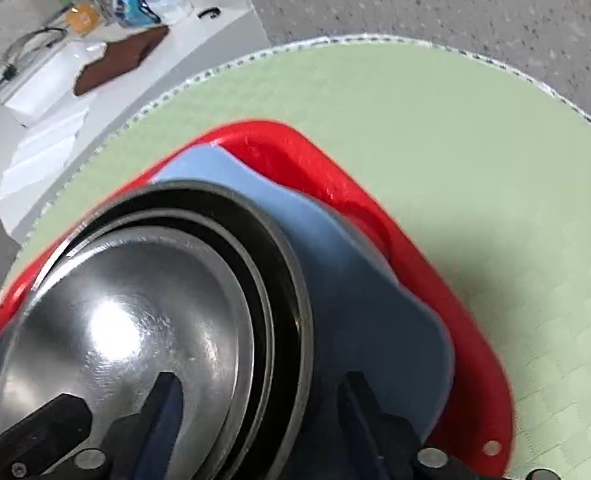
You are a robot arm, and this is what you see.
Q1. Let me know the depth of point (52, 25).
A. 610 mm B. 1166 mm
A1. B

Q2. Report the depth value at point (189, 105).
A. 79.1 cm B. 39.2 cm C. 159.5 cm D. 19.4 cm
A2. B

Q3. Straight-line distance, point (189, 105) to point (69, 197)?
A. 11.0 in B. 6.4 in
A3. B

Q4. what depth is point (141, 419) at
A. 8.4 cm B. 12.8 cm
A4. A

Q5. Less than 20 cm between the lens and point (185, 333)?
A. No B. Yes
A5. B

